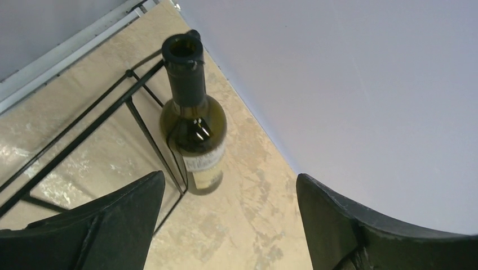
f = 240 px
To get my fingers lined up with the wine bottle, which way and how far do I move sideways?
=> left 40 millimetres
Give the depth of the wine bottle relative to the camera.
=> approximately 240 millimetres
